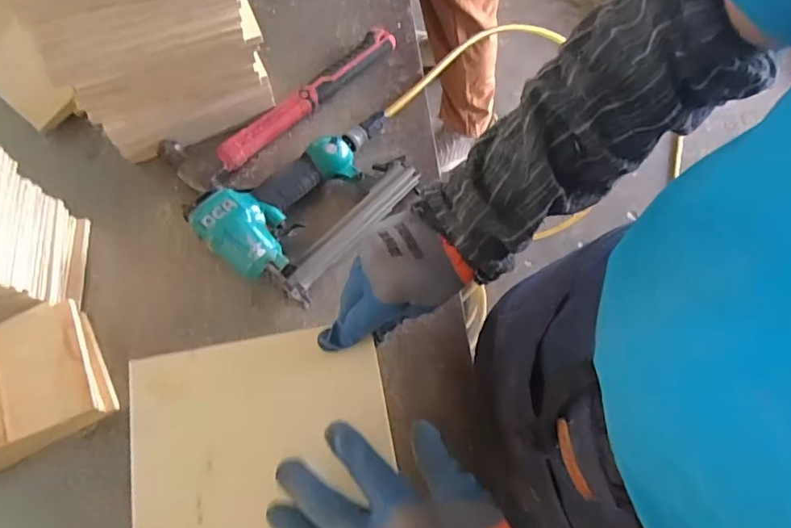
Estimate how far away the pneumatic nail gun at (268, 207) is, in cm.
60.3
